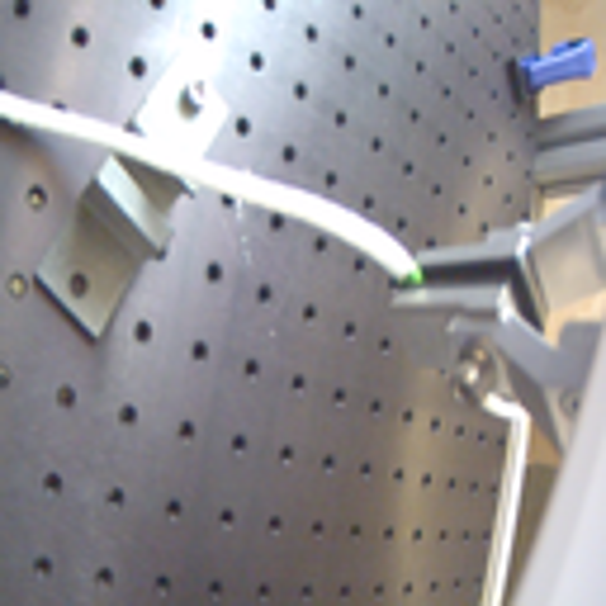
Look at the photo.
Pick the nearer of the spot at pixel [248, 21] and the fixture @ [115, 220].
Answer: The fixture @ [115, 220] is the nearer one.
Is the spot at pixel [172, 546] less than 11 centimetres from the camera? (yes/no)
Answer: No.
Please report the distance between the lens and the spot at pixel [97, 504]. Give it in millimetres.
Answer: I'd estimate 173 millimetres.
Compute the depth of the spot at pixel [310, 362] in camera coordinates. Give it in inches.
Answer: The camera is 9.1 inches from the spot at pixel [310, 362].
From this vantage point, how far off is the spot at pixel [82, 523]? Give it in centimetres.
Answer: Approximately 17.0 centimetres.
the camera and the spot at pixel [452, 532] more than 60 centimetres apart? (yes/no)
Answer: No.
